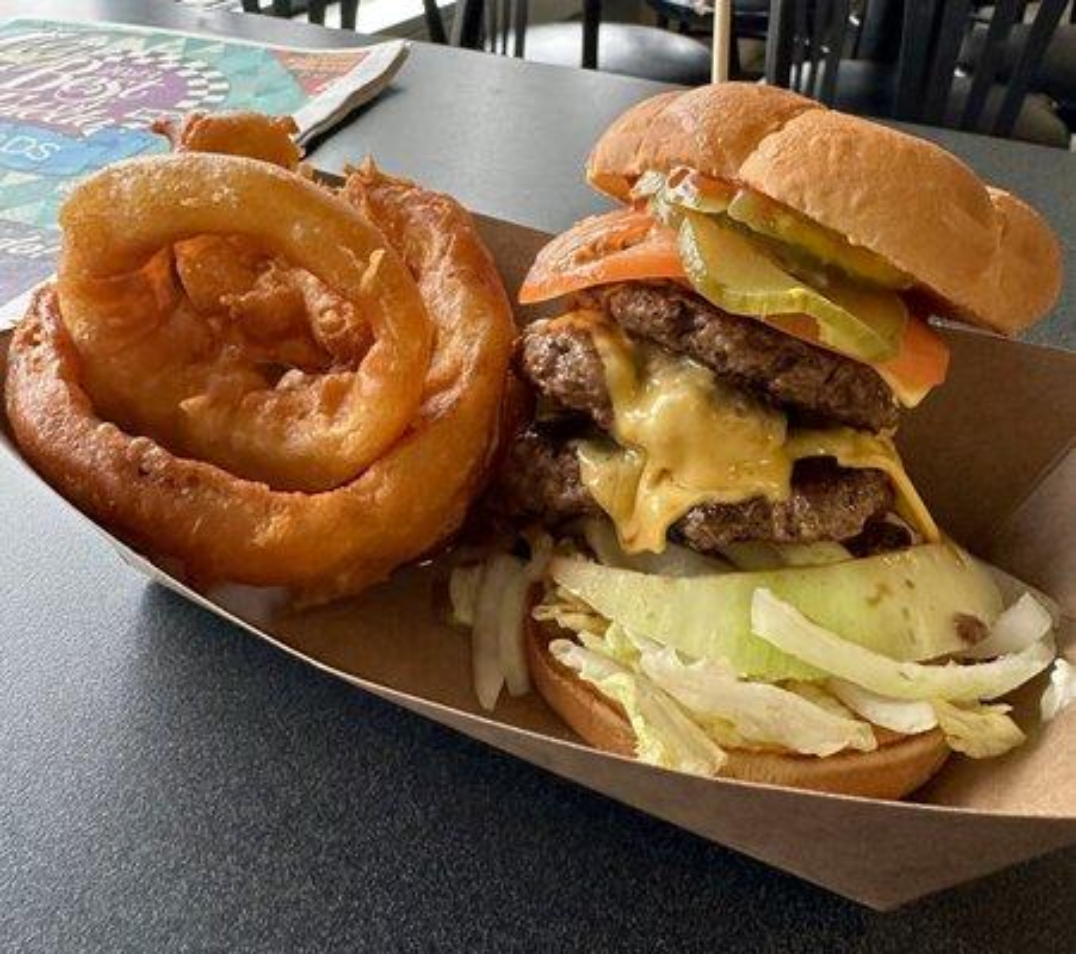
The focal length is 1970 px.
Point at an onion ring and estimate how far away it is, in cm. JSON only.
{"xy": [225, 378], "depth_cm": 48.1}
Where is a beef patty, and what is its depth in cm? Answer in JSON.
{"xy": [700, 525], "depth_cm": 49.1}
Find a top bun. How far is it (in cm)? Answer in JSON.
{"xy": [850, 189], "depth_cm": 46.2}
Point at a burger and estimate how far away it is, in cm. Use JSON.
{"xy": [757, 451], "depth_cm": 49.3}
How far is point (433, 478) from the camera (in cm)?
46.8
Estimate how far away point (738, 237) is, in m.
0.48
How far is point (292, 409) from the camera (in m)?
0.47
